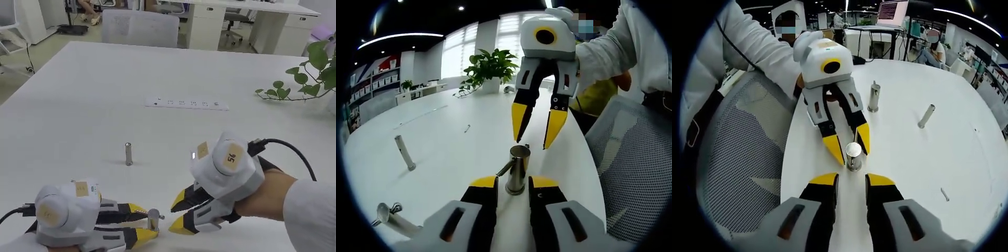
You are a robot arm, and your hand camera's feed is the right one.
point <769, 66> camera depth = 18 cm
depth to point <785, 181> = 16 cm
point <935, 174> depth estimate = 15 cm
